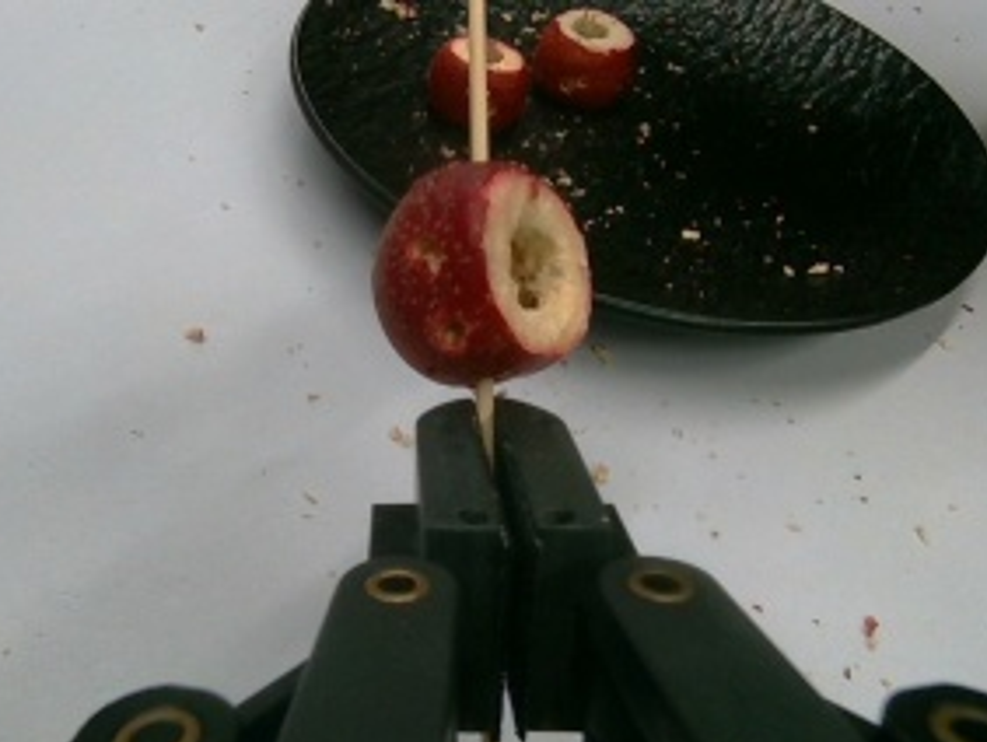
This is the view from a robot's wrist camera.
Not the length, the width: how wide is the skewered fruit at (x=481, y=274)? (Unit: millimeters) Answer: 24
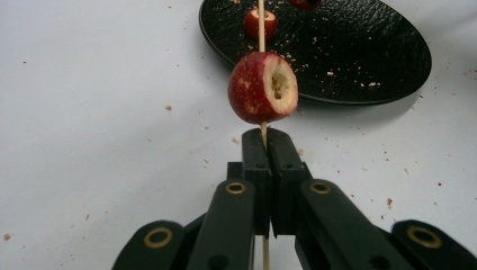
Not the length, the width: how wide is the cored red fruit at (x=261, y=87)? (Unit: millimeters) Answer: 24
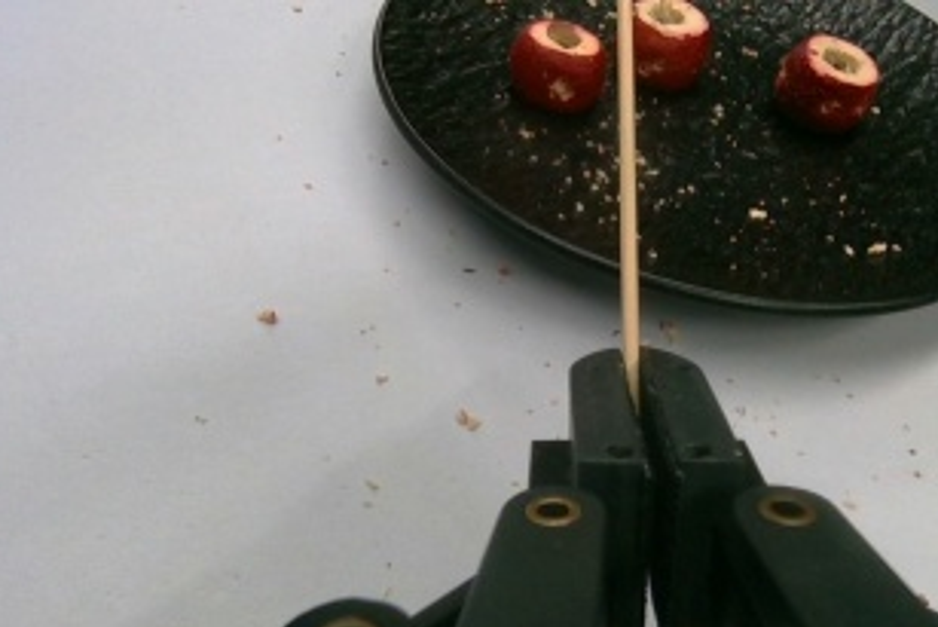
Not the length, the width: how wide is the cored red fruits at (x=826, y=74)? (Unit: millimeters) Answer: 31
